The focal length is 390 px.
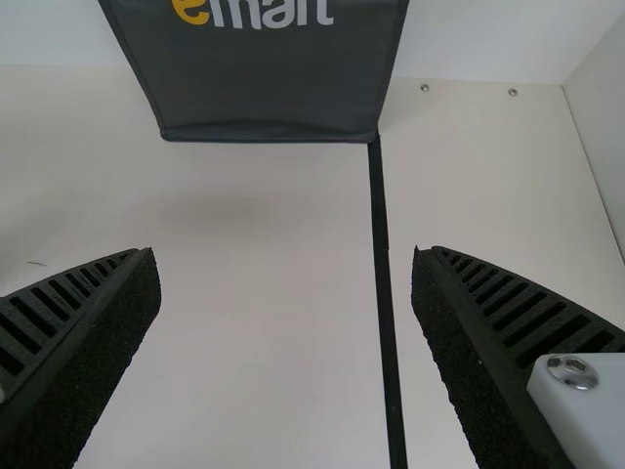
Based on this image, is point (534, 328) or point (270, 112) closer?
point (534, 328)

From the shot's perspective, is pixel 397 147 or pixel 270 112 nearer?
pixel 270 112

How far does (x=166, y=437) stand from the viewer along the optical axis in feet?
1.234

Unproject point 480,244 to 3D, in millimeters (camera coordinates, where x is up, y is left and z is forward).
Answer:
(-13, -212, 484)

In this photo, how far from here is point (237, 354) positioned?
413 mm

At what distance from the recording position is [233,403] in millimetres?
392

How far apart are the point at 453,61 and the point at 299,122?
266mm

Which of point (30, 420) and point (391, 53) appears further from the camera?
point (391, 53)

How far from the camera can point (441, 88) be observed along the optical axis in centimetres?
59.4

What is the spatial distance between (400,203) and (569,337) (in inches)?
17.18

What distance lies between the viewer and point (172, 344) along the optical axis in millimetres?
414

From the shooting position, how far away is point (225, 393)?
0.396 metres

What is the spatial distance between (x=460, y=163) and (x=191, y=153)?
37.1 cm

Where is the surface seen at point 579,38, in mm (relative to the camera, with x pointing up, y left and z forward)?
(277, -377, 537)

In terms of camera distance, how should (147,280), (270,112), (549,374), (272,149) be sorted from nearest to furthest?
1. (549,374)
2. (147,280)
3. (270,112)
4. (272,149)

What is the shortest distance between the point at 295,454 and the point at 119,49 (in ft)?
1.904

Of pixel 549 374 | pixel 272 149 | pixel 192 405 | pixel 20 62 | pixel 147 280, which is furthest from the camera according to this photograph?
pixel 20 62

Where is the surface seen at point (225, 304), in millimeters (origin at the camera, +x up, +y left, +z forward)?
(-79, 100, 435)

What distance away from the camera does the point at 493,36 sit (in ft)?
1.755

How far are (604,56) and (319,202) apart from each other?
448 mm

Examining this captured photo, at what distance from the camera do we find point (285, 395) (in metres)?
0.398

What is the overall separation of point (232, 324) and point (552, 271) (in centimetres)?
39.4

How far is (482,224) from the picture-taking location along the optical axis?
1.628ft
